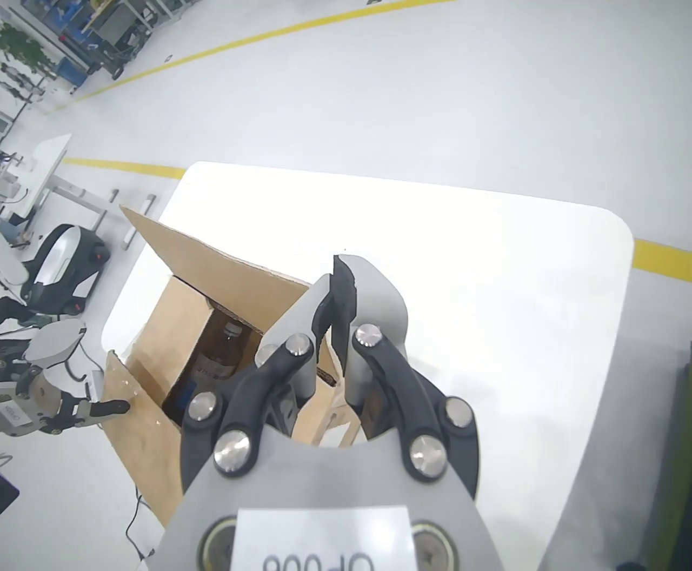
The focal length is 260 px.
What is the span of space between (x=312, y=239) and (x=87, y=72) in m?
6.650

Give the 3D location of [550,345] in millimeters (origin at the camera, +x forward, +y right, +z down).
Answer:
(296, 264, 81)

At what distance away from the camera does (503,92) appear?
3.599ft

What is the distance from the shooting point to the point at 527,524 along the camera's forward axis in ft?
0.839

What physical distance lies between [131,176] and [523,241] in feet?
9.755

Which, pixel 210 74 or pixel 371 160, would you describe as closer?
pixel 371 160

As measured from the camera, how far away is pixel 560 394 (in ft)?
0.915

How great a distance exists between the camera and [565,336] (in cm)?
29.2

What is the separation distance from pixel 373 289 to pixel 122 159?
3401 mm

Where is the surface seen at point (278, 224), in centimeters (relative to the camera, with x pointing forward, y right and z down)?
(54.4, -11.7, -11.4)

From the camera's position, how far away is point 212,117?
2.031 meters

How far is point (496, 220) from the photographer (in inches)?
14.22

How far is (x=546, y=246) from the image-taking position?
32.6 centimetres

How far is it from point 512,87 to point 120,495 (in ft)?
9.153

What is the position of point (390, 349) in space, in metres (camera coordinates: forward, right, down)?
(0.082, 0.018, 0.022)

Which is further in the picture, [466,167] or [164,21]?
[164,21]

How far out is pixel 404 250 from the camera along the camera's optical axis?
1.346 feet

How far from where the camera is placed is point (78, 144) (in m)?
3.300

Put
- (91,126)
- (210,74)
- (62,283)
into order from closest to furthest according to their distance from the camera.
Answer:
(62,283), (210,74), (91,126)

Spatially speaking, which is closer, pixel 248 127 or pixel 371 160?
pixel 371 160

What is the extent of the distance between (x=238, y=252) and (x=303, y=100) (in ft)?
5.038

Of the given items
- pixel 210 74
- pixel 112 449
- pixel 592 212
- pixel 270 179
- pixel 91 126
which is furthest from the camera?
pixel 91 126

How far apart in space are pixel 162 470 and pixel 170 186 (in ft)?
7.141
